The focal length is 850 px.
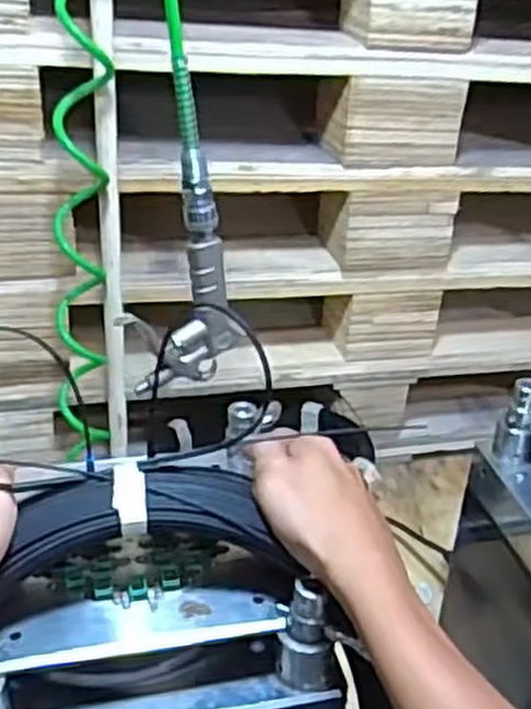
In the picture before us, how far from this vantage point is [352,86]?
933 mm

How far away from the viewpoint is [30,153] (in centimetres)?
88.9

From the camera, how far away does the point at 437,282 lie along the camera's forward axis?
42.17 inches

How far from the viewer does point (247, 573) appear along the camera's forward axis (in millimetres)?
487

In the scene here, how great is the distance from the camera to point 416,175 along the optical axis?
3.271ft

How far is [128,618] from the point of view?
456 millimetres

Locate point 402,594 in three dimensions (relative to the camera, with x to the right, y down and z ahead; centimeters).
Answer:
(6.5, 11.4, 39.2)

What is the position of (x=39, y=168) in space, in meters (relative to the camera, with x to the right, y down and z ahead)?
(-0.226, -0.183, 0.896)

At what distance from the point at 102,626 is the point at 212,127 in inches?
35.33

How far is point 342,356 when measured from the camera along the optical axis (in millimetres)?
1089

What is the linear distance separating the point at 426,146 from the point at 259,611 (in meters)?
0.668

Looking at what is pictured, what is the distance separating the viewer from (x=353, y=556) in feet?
1.340

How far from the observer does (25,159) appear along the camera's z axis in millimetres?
891

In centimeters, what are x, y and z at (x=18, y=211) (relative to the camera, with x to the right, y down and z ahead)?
(-25.2, -14.2, 91.0)
